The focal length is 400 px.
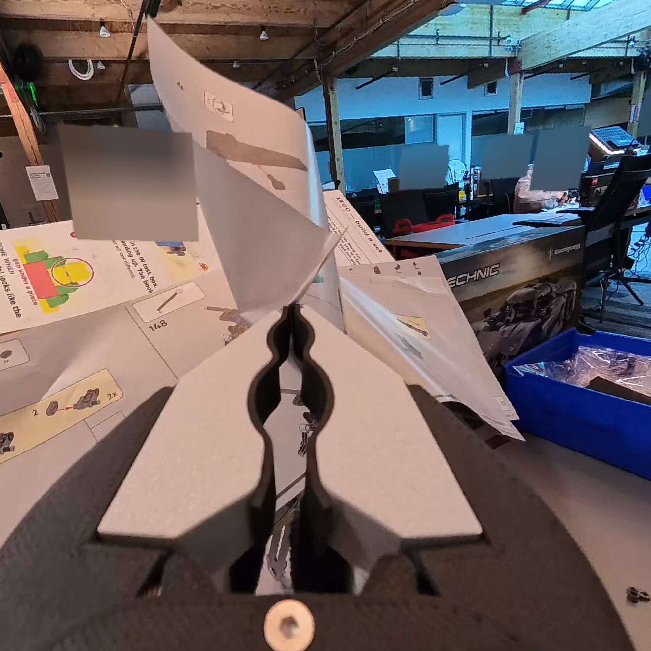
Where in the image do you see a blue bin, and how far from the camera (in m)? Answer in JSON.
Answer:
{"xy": [620, 431], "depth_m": 0.509}

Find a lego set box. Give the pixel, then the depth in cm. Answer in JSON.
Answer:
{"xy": [522, 292], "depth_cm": 63.1}

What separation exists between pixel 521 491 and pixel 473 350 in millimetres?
421

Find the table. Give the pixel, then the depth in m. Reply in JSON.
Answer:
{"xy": [620, 560], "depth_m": 0.403}

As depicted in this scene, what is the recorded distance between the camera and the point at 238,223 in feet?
0.464

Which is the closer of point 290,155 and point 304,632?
point 304,632

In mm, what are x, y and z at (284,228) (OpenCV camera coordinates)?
(-15, -33, 140)

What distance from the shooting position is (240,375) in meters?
0.096

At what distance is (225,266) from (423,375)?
0.673ft

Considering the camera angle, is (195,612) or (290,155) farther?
(290,155)

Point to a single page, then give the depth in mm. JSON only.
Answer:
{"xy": [254, 205], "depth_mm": 139}

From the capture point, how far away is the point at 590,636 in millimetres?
52

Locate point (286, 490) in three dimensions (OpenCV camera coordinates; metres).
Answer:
(-0.026, 0.105, 0.244)

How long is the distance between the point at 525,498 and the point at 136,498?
0.068 meters

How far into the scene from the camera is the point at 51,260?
1.003ft

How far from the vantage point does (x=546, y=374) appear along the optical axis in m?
0.621

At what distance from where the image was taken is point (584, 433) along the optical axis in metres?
0.543

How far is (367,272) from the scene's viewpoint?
18.55 inches

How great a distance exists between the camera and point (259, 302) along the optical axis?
0.147 meters

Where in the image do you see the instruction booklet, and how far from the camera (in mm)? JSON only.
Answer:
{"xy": [33, 395], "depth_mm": 231}
